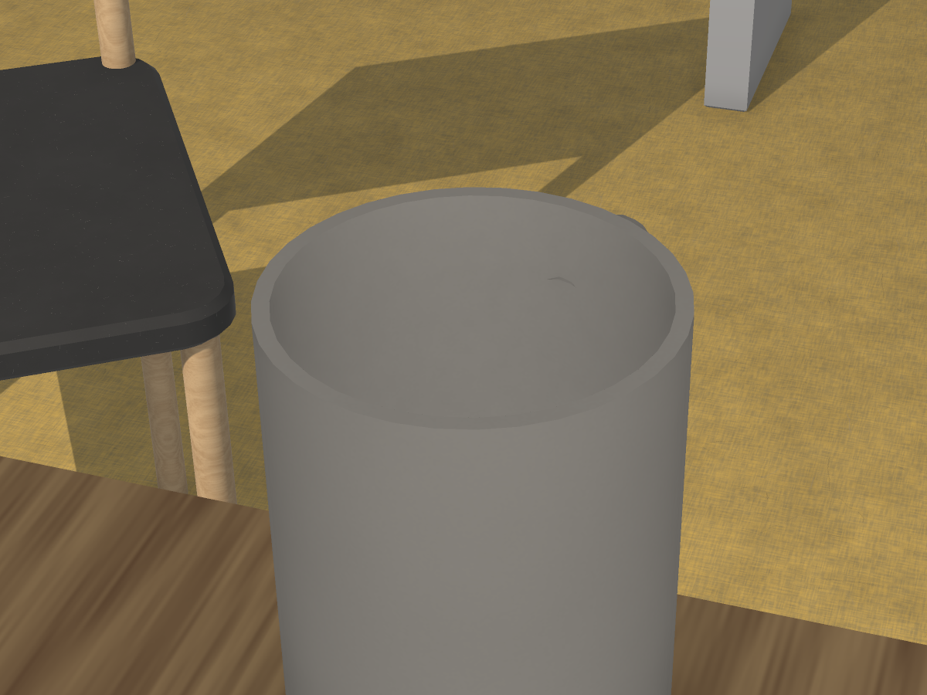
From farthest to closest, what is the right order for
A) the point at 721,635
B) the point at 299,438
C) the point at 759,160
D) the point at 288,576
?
the point at 759,160, the point at 721,635, the point at 288,576, the point at 299,438

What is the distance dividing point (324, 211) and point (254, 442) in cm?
45.5

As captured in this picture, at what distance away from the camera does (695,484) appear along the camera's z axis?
1896 millimetres

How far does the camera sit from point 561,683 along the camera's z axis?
0.324 meters

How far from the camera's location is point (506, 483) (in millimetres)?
298

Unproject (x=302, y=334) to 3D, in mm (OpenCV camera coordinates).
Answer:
(-28, -2, 343)

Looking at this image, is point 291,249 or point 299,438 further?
point 291,249

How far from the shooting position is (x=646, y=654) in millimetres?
337

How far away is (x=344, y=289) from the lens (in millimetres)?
349

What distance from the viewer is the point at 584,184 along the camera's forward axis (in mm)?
2378

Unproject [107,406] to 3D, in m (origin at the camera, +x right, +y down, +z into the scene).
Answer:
(-0.365, 0.061, 2.017)

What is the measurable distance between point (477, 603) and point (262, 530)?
125 mm

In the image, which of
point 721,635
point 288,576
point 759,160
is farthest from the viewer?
point 759,160

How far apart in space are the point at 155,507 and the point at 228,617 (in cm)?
4.1

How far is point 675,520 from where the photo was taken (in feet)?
1.087

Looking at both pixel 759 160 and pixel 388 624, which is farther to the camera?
pixel 759 160

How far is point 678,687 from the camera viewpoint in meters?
0.385

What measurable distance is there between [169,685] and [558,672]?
9.9 cm

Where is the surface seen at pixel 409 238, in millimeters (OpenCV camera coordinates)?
(-10, -20, 351)

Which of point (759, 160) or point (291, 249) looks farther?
point (759, 160)

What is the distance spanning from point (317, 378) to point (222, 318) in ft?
3.270

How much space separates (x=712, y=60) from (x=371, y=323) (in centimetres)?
219.5

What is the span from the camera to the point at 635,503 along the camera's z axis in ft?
1.027
